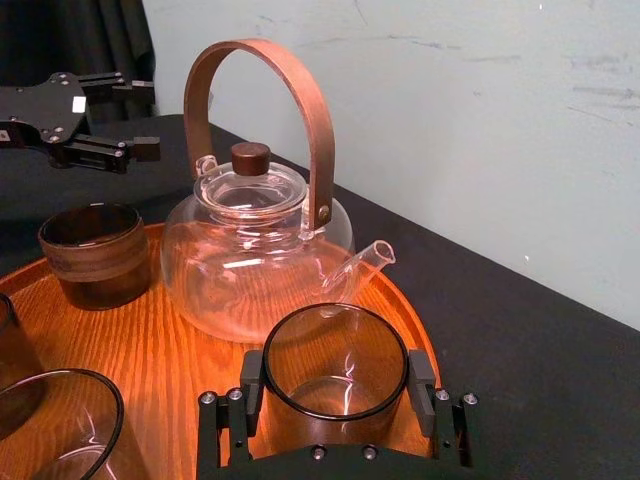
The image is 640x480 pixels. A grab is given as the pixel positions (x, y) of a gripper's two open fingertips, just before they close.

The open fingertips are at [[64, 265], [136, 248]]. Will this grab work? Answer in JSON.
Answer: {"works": false, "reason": "too_narrow"}

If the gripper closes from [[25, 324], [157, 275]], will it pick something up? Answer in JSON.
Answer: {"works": false, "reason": "slips"}

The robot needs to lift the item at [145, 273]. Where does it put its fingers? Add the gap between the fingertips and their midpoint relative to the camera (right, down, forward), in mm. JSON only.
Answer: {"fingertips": [[33, 273], [161, 242]], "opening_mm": 90, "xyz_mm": [-172, 9, 305]}

